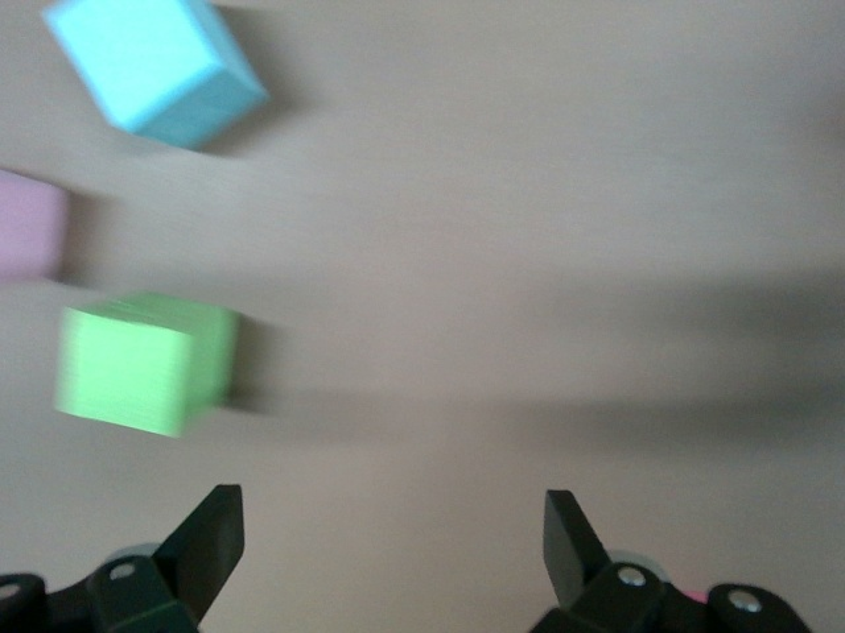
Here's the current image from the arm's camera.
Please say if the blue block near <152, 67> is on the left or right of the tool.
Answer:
left
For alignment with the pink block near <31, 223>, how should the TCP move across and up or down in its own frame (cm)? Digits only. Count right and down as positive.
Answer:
-21.8, -10.8
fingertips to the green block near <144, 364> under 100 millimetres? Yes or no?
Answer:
No
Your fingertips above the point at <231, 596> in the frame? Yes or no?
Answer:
Yes
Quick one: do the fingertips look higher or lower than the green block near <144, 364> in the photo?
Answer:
Lower
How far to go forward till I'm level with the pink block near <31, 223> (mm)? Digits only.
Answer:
138
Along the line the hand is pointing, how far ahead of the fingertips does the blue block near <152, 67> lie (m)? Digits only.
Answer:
0.087
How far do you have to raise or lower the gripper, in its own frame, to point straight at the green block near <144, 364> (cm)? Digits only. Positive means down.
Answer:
-3.1
